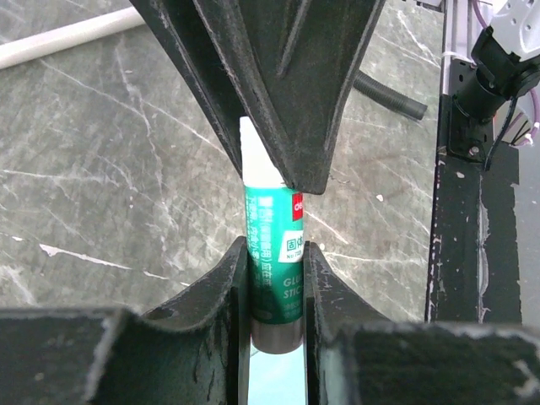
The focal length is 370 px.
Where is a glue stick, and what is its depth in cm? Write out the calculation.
Position in the image: (275, 202)
Opposite edges: (247, 236), (302, 233)
Size in pixels = √((302 - 247)² + (236 - 233)²) = 55 px
True size ≈ 1.8 cm
Depth = focal length × true size / size in pixels = 370 × 1.8 / 55 = 12.1 cm
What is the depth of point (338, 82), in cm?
10.6
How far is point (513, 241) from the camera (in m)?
0.48
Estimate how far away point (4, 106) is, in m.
0.45
